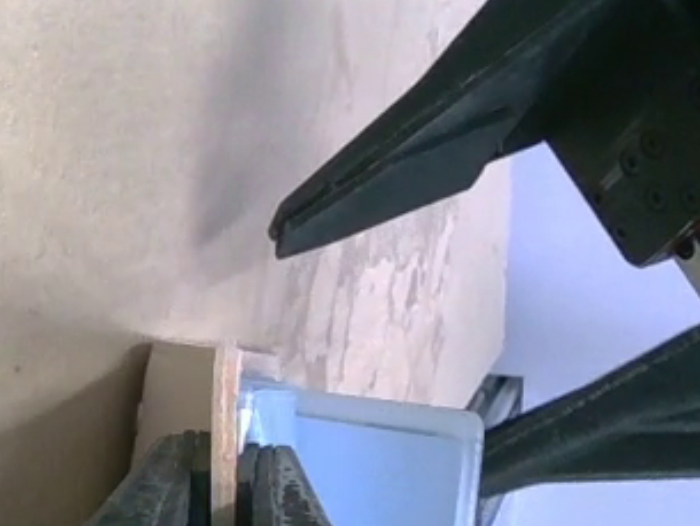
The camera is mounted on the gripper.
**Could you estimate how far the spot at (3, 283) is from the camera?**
Maybe 157 millimetres.

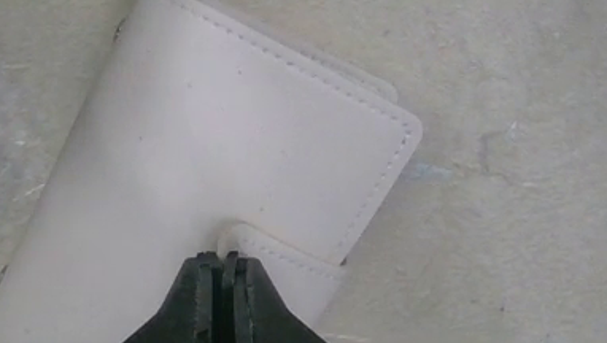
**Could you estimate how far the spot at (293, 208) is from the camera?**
Maybe 166 millimetres.

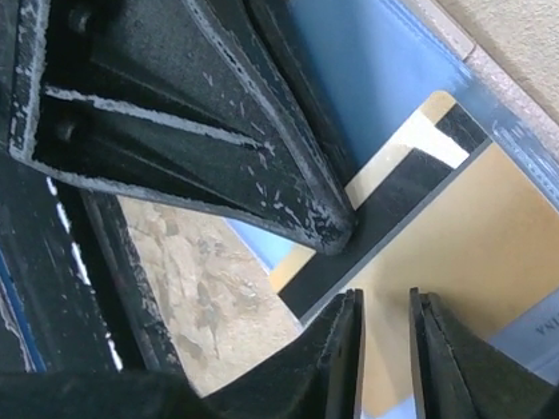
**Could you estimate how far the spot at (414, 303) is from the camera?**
Maybe 138 millimetres.

